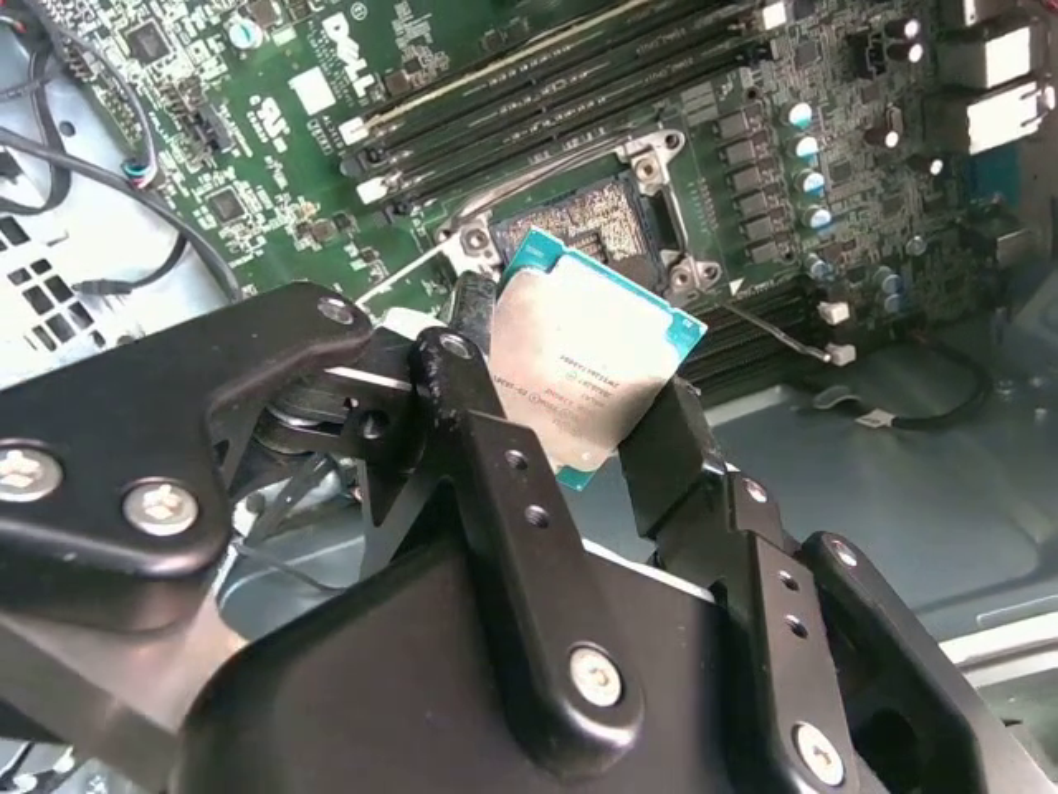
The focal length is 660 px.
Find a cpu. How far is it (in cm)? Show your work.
Pixel: (595, 373)
Opposite edges: (493, 318), (645, 410)
Size in the image = √((645 - 493)² + (410 - 318)²) = 178 px
True size ≈ 3.9 cm
Depth = focal length × true size / size in the image = 660 × 3.9 / 178 = 14.5 cm
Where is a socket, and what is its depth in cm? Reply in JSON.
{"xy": [579, 224], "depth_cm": 26.0}
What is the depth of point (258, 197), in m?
0.257
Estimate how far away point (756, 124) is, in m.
0.245
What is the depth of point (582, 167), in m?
0.252
